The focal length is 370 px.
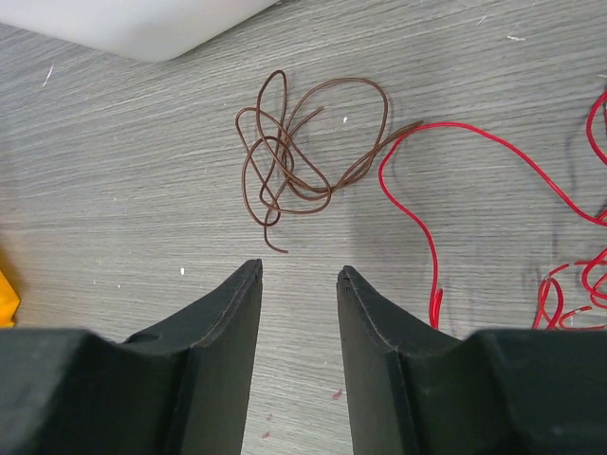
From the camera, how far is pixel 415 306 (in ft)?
0.709

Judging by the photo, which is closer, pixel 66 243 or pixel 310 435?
pixel 310 435

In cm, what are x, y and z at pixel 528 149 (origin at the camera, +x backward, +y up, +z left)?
(-18.4, 3.9, -11.2)

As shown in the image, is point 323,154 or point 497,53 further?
point 323,154

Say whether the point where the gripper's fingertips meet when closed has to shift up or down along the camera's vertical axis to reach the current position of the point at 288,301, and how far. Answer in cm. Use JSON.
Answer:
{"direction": "down", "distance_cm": 3.3}

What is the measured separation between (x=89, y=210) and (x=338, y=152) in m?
0.248

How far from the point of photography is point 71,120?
1.119ft

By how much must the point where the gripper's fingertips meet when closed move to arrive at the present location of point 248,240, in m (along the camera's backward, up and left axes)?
(-0.115, 0.009, 0.038)

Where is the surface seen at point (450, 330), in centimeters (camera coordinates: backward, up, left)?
(-20.9, -5.8, -8.3)

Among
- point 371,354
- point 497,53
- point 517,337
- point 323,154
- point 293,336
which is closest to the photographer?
point 517,337

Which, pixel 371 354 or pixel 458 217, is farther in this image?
pixel 458 217

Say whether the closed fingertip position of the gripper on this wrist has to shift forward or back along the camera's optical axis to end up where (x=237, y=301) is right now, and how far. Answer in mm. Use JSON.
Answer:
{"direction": "back", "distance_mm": 49}

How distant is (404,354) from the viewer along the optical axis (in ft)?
0.197

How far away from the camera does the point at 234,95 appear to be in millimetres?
259

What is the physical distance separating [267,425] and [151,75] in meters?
0.283

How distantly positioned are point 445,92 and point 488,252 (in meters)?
0.089

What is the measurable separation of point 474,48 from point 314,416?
24.5cm

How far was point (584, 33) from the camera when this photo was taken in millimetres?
171

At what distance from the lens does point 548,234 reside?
7.23 inches

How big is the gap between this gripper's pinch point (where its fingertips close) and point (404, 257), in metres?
0.091

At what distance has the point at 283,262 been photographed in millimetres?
253

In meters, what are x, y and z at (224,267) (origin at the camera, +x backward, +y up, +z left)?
(-0.276, -0.030, 0.060)

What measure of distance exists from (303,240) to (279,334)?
0.231 feet

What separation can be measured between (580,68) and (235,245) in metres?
0.222

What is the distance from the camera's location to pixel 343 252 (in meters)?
0.233

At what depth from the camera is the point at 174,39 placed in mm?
235

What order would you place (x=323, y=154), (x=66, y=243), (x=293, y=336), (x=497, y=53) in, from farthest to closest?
(x=66, y=243) > (x=293, y=336) > (x=323, y=154) > (x=497, y=53)
